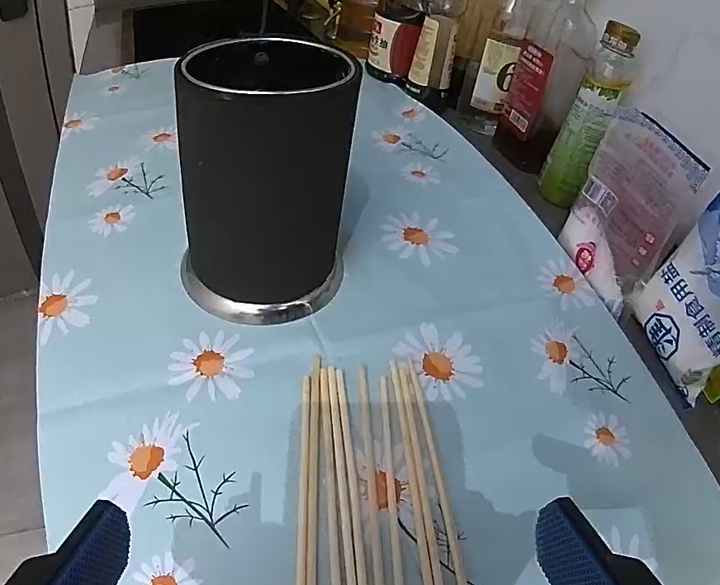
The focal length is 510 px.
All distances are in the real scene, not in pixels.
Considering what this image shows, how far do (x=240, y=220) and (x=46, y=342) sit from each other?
164 millimetres

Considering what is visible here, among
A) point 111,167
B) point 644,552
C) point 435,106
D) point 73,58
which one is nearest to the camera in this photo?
point 644,552

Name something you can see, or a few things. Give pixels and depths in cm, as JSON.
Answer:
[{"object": "holder", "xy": [266, 186], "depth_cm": 27.7}, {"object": "chopsticks", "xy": [375, 528], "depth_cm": 25.1}, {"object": "cloth", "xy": [499, 307], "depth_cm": 38.7}]

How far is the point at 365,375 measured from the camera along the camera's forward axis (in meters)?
0.322

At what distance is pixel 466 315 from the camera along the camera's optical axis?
376 mm

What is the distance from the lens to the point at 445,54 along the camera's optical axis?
0.567 meters

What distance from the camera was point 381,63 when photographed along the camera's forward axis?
0.665 metres

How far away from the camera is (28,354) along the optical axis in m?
1.293

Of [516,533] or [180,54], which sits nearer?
[516,533]

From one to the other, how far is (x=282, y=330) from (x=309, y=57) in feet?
0.609

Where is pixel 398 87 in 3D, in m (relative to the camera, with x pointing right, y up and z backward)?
(0.054, 0.286, -0.667)

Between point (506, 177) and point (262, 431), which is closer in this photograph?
point (262, 431)

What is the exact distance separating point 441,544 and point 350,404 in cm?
10.2

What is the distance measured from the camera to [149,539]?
9.02 inches

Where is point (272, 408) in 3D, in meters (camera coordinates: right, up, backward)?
(-0.053, -0.069, -0.298)

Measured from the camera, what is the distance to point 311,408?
301mm

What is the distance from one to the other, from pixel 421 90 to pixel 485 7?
13.6cm

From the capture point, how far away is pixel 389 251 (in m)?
0.415
